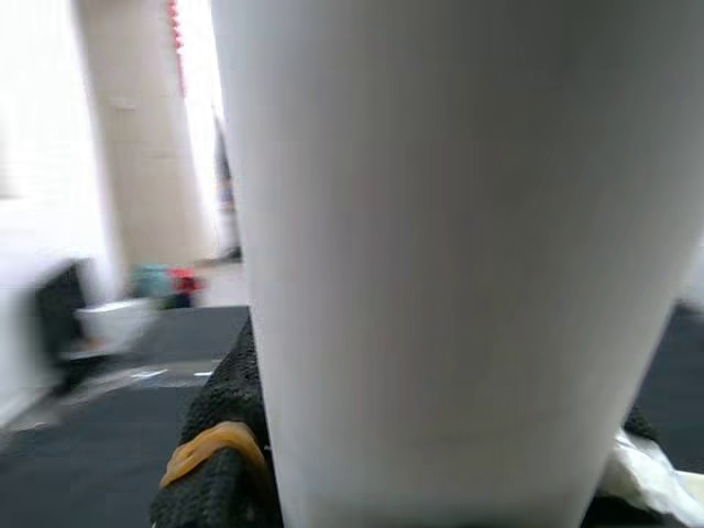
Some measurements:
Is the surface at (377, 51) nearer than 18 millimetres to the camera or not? No
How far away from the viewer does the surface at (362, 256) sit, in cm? 4.5 centimetres
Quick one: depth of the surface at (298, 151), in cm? 4.4 centimetres
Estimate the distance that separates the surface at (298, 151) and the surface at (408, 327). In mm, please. 21 millimetres
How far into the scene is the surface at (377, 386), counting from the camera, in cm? 5.1 centimetres
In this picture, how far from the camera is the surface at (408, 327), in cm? 4.7 centimetres
